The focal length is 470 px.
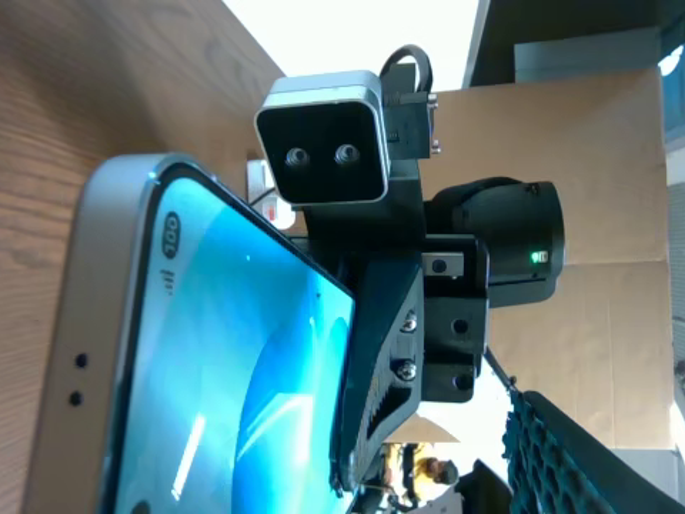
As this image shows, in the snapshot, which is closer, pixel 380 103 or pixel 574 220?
pixel 380 103

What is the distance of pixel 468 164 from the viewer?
1058mm

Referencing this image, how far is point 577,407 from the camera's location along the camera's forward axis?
1.019 m

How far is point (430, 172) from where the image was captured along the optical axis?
1.080 m

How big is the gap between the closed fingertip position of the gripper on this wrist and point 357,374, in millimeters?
38

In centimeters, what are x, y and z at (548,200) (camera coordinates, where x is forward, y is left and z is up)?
(24.1, -10.9, 3.0)

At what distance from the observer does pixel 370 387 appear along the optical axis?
133 mm

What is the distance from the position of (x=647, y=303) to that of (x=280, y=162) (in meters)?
1.072

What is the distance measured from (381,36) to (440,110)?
1.039 ft

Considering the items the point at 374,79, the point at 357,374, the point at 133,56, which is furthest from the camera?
the point at 133,56

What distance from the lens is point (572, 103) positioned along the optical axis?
0.995 metres

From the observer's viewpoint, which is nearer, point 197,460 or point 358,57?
point 197,460

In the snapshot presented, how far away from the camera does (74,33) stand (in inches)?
14.53

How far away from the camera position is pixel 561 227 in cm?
23.5

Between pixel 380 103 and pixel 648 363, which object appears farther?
pixel 648 363

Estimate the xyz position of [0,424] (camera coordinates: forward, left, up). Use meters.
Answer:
(0.294, 0.212, -0.104)

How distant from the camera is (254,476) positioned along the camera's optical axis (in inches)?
3.31

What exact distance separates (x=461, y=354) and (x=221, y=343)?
146 millimetres

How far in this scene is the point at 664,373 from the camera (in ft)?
3.191

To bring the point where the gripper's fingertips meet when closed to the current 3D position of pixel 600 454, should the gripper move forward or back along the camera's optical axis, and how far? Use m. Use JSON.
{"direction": "back", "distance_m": 0.028}

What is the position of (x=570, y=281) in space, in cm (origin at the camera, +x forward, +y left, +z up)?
(101.5, -51.0, -5.6)

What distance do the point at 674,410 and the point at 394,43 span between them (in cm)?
96.6

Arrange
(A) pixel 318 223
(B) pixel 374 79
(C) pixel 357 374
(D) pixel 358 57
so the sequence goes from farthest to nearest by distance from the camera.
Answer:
(D) pixel 358 57
(A) pixel 318 223
(B) pixel 374 79
(C) pixel 357 374

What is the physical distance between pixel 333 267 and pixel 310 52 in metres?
0.764

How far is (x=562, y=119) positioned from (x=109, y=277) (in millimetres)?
1122

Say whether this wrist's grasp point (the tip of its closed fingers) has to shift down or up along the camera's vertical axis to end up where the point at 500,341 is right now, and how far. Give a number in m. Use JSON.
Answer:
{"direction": "down", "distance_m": 0.162}

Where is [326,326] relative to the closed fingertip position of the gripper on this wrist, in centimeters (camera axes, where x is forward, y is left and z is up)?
(2.7, 0.7, 1.6)
